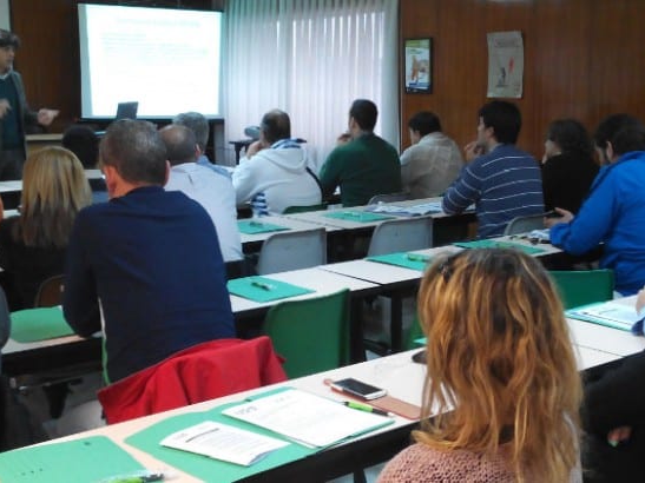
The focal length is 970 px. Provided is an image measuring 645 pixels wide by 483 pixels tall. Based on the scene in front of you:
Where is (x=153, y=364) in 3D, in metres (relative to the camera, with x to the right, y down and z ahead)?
(-0.46, 0.33, 2.64)

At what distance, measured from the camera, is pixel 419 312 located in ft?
5.11

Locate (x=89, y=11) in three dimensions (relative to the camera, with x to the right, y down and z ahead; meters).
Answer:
(-2.40, -2.37, 10.03)

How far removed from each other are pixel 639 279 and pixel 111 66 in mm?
7236

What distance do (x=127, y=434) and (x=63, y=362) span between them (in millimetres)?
1019

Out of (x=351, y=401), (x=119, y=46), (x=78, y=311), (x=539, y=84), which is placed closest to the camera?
(x=351, y=401)

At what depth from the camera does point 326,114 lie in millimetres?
9845

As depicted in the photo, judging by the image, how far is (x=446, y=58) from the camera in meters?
8.59

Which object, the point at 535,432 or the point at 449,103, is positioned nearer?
the point at 535,432

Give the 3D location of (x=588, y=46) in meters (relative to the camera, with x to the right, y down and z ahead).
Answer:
(2.04, -1.50, 7.40)

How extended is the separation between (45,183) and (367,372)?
188 centimetres

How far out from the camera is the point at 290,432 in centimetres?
207

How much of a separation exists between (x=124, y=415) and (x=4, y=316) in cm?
39

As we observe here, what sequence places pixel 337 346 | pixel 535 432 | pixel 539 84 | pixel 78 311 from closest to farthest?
pixel 535 432 < pixel 78 311 < pixel 337 346 < pixel 539 84

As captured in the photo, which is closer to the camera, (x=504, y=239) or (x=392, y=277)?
(x=392, y=277)

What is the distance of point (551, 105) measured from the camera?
774cm

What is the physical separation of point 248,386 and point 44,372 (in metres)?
1.22

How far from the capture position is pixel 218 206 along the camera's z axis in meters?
4.24

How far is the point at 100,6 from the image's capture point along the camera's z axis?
397 inches

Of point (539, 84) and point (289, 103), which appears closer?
point (539, 84)

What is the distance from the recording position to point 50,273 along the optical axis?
12.9 ft

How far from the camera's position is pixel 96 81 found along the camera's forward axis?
1021cm

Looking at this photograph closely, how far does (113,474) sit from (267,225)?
3.44m
